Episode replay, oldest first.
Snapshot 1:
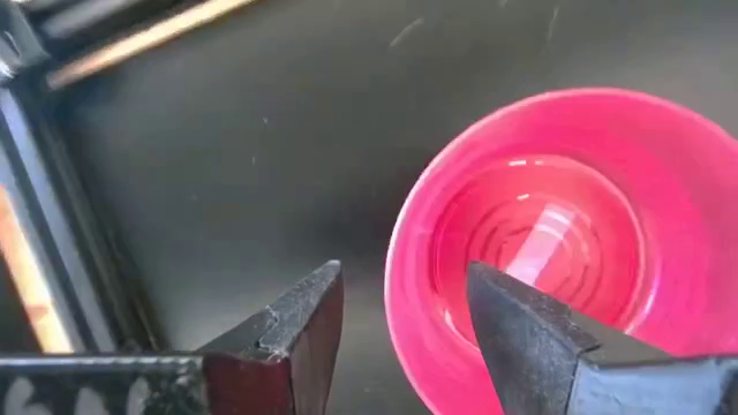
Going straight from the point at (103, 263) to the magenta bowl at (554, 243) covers 0.198 m.
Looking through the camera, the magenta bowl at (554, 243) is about 0.151 m away.
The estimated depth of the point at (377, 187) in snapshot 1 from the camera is 0.161 m.
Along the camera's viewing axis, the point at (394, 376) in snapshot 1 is 0.165 m out.
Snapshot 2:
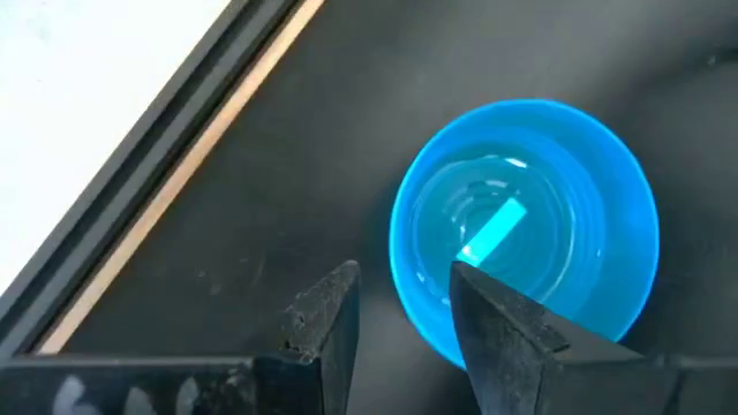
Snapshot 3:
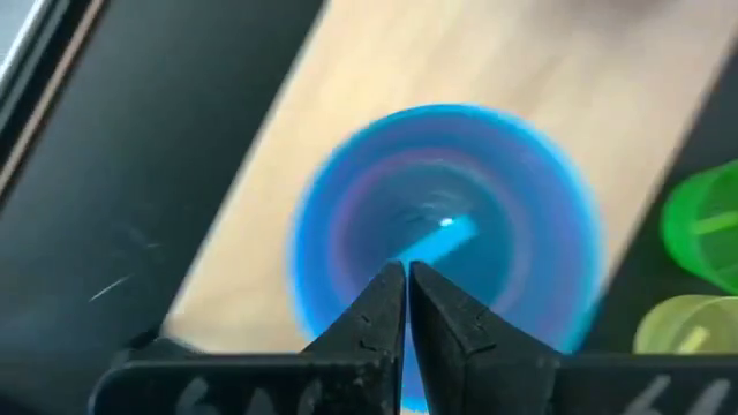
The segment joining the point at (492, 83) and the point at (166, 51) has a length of 0.292 m.
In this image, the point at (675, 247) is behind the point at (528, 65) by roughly 0.144 m.
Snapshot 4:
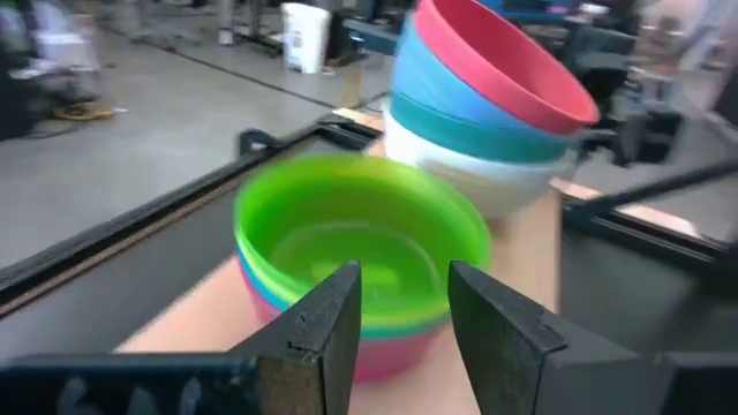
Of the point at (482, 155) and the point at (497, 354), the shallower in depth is the point at (497, 354).
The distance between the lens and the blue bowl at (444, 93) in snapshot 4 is 0.219 m.
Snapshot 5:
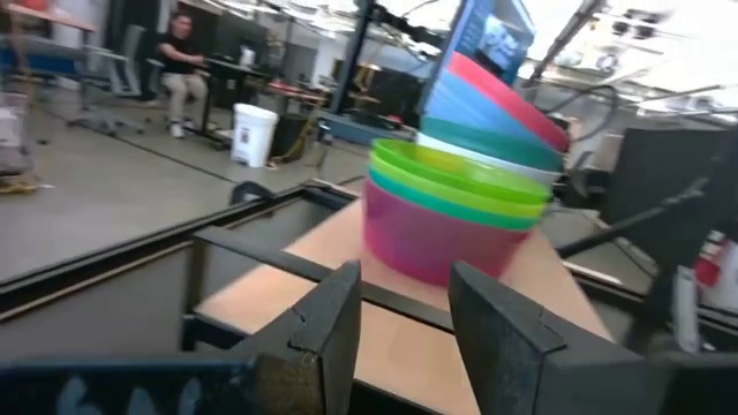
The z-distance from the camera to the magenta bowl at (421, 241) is 0.216 m.
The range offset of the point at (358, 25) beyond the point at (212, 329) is 1.105 m.
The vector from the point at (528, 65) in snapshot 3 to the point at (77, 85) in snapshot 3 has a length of 0.372 m.
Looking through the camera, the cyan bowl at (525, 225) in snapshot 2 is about 0.194 m away.
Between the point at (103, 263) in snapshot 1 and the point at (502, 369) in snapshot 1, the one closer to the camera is the point at (502, 369) in snapshot 1.
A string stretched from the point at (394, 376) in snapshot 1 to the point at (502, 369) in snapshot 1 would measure 0.092 m.
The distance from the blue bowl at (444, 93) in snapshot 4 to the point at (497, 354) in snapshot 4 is 0.176 m.
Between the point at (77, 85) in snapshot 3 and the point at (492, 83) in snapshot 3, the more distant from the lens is the point at (77, 85) in snapshot 3.
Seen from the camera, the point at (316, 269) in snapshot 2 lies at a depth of 0.190 m.
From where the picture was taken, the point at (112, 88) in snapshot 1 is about 0.171 m away.
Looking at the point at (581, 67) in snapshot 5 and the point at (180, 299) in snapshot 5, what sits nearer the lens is the point at (180, 299) in snapshot 5.
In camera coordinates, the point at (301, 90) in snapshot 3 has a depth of 0.185 m.
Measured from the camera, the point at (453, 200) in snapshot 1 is 0.153 m away.
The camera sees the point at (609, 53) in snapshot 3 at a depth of 0.192 m.
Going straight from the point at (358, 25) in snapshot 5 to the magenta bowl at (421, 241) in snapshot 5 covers 1.216 m.
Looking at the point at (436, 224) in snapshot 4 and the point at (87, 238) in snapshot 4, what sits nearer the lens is the point at (436, 224) in snapshot 4.
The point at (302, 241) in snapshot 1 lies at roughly 0.165 m from the camera.
